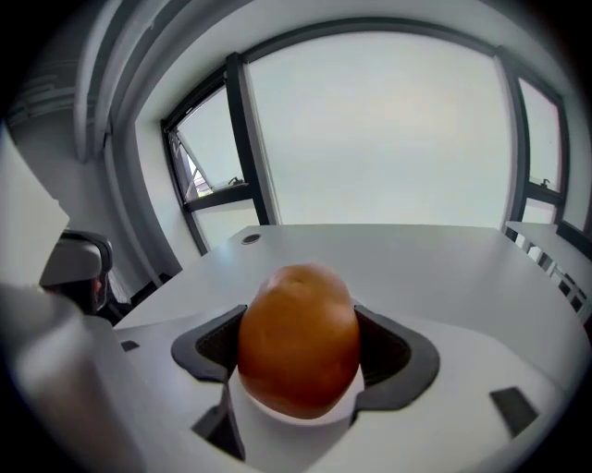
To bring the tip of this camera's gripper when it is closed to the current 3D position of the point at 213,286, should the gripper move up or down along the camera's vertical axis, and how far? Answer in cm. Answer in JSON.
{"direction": "down", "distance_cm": 4.7}

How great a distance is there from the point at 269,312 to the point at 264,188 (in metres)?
0.792

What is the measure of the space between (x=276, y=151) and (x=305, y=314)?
0.850 metres

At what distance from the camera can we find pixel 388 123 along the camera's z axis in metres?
0.484

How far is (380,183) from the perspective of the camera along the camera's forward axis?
0.627 metres

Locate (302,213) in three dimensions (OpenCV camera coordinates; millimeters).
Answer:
(32, -136, 852)

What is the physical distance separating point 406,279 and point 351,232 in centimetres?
19.2

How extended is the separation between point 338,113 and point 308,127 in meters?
0.166

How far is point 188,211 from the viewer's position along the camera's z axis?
1125mm

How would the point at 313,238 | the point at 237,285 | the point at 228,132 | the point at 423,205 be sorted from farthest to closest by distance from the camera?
the point at 228,132
the point at 423,205
the point at 313,238
the point at 237,285

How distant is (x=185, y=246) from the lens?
1.133m

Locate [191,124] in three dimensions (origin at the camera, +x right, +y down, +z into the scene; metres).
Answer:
(-0.902, -0.954, 0.827)

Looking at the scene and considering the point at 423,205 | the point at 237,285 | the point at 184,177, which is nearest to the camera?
the point at 237,285

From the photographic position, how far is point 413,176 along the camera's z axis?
552 mm

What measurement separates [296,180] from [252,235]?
468 mm

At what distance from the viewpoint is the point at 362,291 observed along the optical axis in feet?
0.592

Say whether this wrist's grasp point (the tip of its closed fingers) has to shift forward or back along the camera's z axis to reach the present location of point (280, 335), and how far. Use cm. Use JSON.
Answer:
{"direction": "back", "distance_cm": 4.9}

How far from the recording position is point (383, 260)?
0.229m

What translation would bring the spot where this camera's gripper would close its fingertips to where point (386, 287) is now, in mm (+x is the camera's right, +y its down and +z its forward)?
(135, 22, 69)

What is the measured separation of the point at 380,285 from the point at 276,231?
33.6 centimetres

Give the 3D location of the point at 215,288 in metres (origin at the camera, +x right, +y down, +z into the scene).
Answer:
(-0.157, 0.100, 0.233)

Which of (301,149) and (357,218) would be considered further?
(357,218)

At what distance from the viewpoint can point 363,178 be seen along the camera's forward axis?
0.647 m

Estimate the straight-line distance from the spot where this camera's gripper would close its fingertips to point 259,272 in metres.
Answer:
0.170

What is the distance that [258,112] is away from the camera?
62.7 cm

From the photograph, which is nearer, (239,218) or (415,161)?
(415,161)
